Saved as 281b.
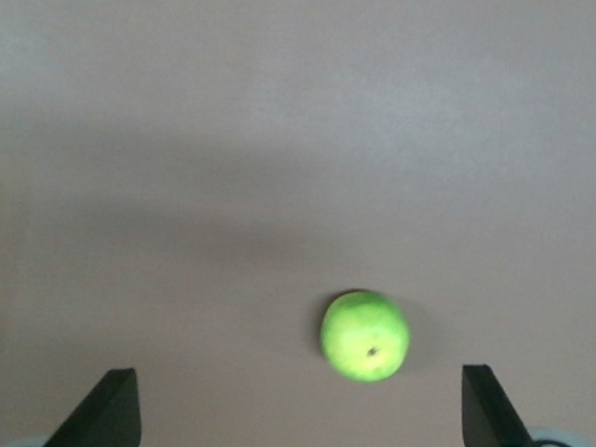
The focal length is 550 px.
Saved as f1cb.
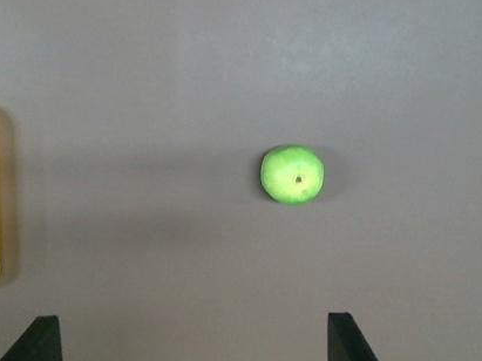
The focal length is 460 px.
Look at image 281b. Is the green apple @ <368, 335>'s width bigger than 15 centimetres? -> no
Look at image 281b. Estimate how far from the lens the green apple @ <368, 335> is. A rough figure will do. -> Looks like 47 centimetres.
